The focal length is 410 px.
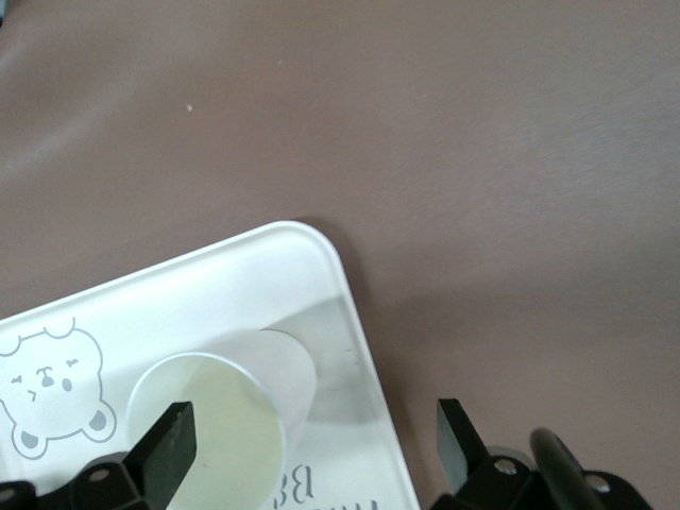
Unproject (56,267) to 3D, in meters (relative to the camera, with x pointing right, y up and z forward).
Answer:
(-0.201, -0.007, 0.287)

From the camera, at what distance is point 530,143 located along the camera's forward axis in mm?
218

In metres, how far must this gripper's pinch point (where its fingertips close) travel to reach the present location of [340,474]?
0.111

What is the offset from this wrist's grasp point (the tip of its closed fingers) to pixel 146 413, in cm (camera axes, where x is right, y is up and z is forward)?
(-8.0, -1.3, 2.4)

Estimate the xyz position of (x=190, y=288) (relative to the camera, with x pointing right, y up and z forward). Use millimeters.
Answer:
(-96, -20, 260)

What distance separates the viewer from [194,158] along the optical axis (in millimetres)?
260

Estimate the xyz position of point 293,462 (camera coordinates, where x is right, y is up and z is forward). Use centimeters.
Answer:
(-3.0, -12.8, 25.5)

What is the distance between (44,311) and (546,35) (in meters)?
0.360

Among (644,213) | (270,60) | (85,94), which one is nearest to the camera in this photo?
(644,213)

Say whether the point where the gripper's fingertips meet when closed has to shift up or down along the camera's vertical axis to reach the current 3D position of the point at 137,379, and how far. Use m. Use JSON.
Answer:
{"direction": "down", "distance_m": 0.023}

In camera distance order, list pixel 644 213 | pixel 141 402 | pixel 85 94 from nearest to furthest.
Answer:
1. pixel 141 402
2. pixel 644 213
3. pixel 85 94

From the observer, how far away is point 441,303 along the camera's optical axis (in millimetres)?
233

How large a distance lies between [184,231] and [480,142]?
0.187 metres

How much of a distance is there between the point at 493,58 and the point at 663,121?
0.295 feet

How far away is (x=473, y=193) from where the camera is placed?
0.226m

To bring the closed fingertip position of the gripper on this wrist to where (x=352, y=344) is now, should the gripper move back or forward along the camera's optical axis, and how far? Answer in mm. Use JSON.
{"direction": "forward", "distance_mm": 76}

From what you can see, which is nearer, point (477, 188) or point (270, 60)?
point (477, 188)

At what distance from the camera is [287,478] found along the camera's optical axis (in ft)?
0.843

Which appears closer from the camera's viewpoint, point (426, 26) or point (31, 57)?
point (426, 26)

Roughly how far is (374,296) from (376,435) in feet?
0.267

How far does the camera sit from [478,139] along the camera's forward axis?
0.223 m

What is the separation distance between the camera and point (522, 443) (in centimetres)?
22.8

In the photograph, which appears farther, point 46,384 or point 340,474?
point 46,384

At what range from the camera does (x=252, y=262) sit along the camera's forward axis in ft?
0.818

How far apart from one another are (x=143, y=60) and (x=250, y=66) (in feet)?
0.244

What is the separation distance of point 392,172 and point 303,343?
113mm

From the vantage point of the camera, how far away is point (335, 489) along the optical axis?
0.250 meters
